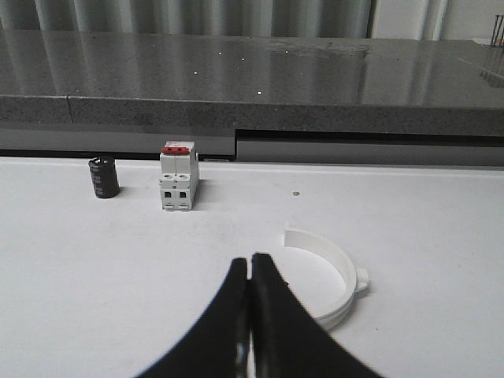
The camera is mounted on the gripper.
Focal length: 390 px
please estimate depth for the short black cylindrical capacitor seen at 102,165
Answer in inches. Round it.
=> 19 inches
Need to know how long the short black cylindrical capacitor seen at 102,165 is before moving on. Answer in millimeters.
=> 52 millimeters
